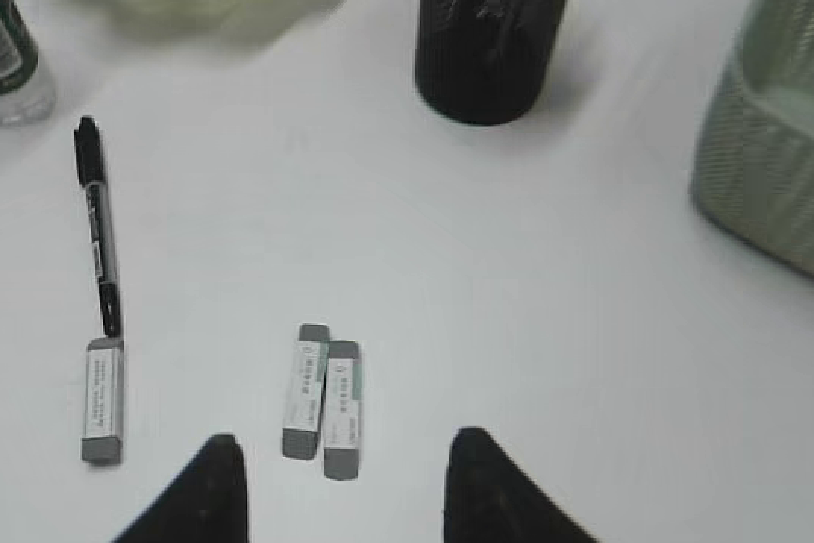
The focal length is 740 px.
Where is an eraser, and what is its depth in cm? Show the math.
Pixel: (305, 393)
Endpoints: (298, 459), (312, 324)
Apparent size = sqrt((312 - 298)^2 + (459 - 324)^2) = 136 px
True size: about 6.2 cm
Depth = focal length * true size / apparent size = 740 * 6.2 / 136 = 33.7 cm
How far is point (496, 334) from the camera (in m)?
0.35
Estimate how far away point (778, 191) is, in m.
0.33
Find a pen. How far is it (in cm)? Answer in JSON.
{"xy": [90, 160], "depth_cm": 38.9}
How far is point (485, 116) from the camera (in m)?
0.40
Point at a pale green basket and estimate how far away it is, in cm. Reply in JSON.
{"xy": [767, 166], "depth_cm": 32.3}
